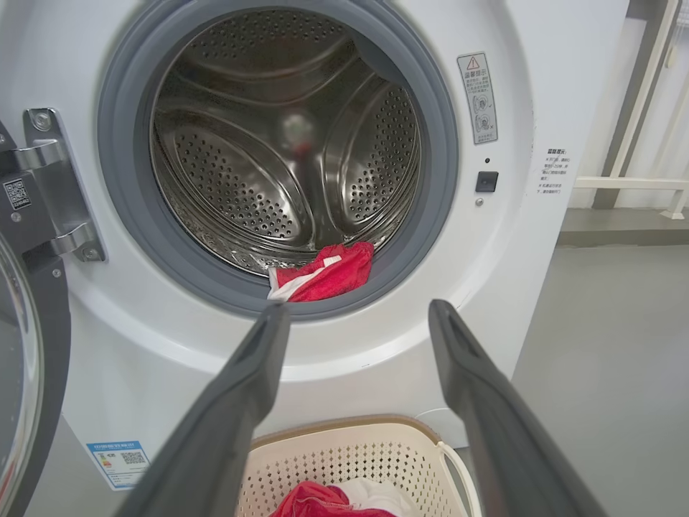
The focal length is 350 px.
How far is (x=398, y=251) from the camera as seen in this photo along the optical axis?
1.287 ft

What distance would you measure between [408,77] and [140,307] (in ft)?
1.160

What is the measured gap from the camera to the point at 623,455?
548mm

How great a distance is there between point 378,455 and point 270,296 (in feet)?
0.945

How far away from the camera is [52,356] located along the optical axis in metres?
0.297

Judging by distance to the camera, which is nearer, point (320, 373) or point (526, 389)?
point (320, 373)

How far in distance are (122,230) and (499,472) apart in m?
0.381

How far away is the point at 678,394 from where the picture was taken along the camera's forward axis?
657mm

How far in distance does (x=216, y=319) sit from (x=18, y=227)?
0.619 feet

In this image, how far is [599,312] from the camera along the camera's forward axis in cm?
92.6

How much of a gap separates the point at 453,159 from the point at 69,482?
2.375ft

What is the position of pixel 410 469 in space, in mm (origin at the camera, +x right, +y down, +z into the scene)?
(95, 307, 486)

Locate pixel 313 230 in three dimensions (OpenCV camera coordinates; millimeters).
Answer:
(-63, -58, 740)

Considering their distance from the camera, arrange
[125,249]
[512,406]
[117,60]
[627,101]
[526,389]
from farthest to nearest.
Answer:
[627,101], [526,389], [125,249], [117,60], [512,406]

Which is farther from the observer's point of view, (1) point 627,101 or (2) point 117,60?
(1) point 627,101

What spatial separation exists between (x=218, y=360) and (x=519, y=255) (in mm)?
370

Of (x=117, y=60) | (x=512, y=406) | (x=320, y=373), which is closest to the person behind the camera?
(x=512, y=406)

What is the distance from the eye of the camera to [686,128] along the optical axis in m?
1.336

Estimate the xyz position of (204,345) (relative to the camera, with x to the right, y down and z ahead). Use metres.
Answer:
(-0.161, 0.101, 0.413)

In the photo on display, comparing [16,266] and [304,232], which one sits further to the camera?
[304,232]

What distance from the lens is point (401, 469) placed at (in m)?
0.494

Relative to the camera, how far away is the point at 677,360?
2.444 ft

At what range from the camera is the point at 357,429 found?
470mm
